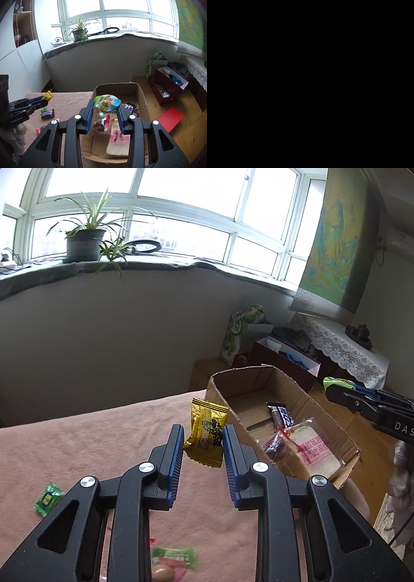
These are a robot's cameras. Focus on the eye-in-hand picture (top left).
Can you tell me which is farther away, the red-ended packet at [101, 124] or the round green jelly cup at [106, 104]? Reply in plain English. Of the red-ended packet at [101, 124] and the round green jelly cup at [106, 104], the one farther from the camera is the red-ended packet.
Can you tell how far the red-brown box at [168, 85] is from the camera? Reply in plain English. The photo places the red-brown box at [168, 85] at a depth of 47.6 cm.
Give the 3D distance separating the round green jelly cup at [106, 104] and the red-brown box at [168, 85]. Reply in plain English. The distance of the round green jelly cup at [106, 104] from the red-brown box at [168, 85] is about 62.5 cm.
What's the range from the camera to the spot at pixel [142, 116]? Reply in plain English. The camera sees the spot at pixel [142, 116] at a depth of 22.1 cm.
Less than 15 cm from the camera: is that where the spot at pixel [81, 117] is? Yes.
